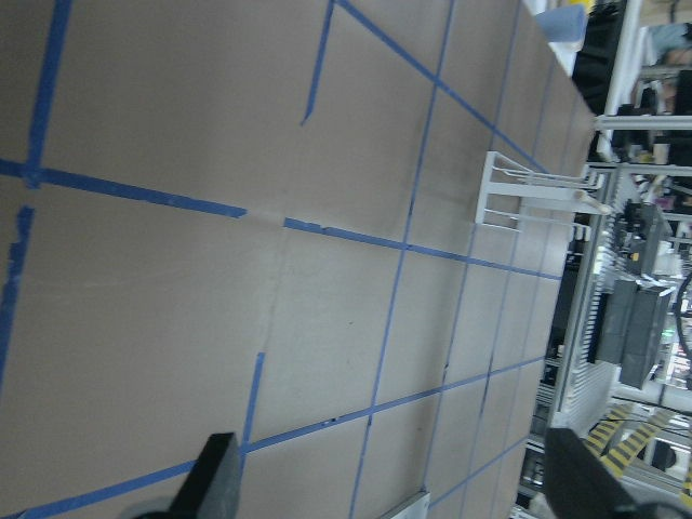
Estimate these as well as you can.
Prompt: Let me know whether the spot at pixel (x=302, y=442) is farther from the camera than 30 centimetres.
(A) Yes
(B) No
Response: (A)

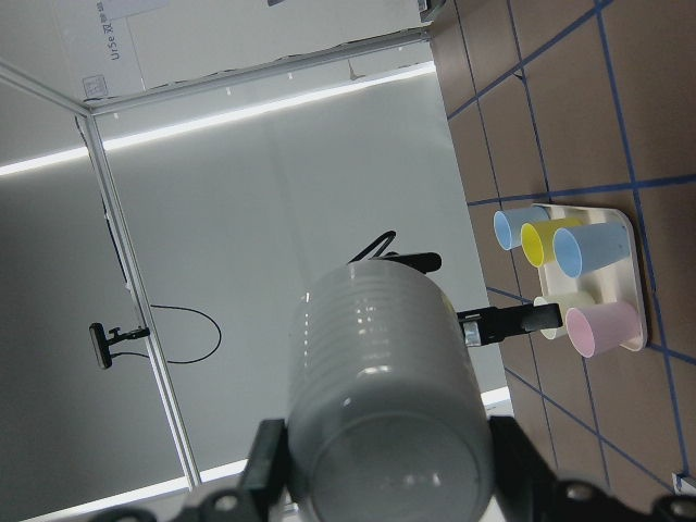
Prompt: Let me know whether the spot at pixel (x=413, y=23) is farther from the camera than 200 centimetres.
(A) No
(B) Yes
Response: (A)

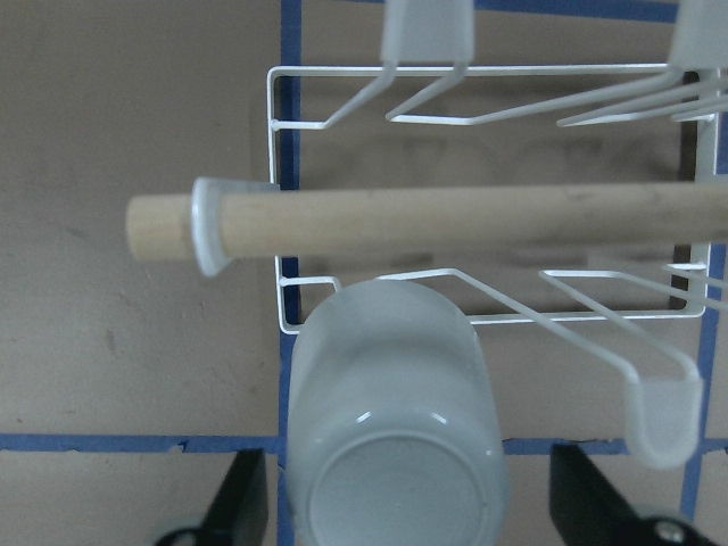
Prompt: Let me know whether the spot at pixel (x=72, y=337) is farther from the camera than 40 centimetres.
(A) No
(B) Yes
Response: (A)

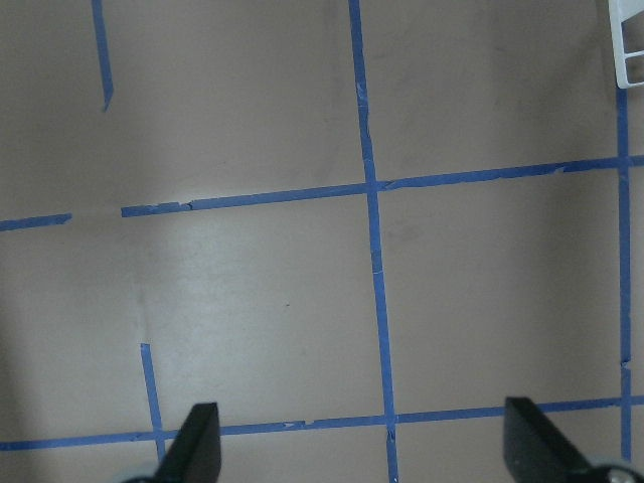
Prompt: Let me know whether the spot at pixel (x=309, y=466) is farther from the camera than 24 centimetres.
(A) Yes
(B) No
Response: (A)

